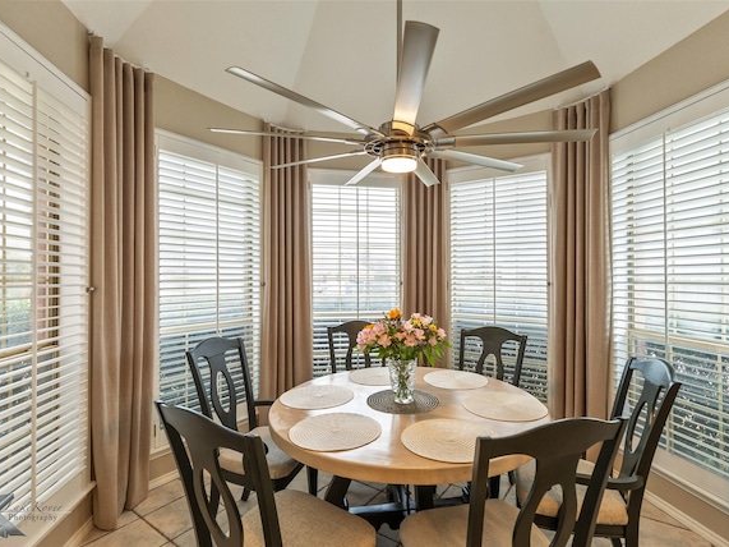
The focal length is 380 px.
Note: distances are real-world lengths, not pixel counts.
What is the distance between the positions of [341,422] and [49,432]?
1.44 meters

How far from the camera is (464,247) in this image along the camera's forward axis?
353 centimetres

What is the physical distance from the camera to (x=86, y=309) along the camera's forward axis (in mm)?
2133

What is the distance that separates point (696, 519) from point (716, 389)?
0.76 meters

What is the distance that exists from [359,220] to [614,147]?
211 centimetres

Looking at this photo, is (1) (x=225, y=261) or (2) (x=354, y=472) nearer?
(2) (x=354, y=472)

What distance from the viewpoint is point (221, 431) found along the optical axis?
3.57 feet

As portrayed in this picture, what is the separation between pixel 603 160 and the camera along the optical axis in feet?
8.70

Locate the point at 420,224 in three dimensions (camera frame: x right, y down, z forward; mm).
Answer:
(539, -467, 3594)

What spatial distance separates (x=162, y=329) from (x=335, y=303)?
146 centimetres

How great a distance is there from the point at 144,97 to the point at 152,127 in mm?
188

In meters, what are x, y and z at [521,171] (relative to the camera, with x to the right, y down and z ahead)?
(1.34, -0.86, 3.19)

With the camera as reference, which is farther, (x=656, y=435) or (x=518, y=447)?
(x=656, y=435)

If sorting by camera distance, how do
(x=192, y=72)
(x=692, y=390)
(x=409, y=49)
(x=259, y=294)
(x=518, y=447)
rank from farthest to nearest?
(x=259, y=294), (x=192, y=72), (x=692, y=390), (x=409, y=49), (x=518, y=447)

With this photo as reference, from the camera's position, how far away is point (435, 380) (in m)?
2.35

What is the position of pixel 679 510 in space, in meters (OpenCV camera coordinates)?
(1.85, 1.39, 2.18)

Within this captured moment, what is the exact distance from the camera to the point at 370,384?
2281mm

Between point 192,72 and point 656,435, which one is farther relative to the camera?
point 192,72

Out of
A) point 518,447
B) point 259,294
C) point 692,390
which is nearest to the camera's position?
point 518,447

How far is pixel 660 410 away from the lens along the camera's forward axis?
1.49 metres

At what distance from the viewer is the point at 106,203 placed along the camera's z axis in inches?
87.5

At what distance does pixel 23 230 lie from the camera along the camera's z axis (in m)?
1.70

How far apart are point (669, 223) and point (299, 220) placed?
2689mm
